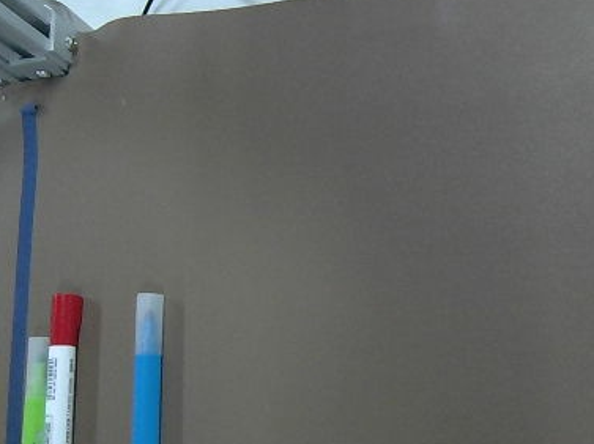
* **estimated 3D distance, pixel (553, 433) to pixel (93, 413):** 26 centimeters.
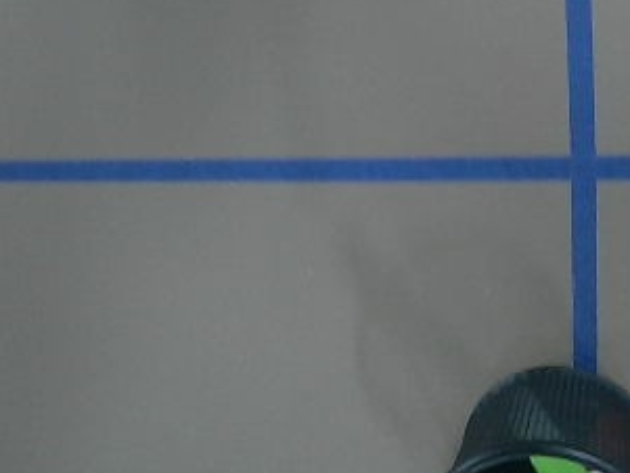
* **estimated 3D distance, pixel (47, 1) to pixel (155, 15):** 5 centimeters.
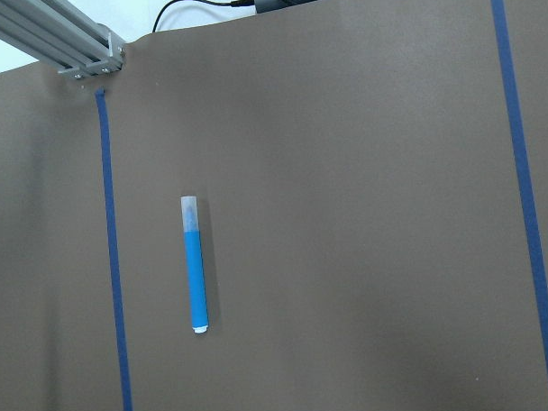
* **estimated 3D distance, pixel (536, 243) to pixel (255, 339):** 27 centimeters.
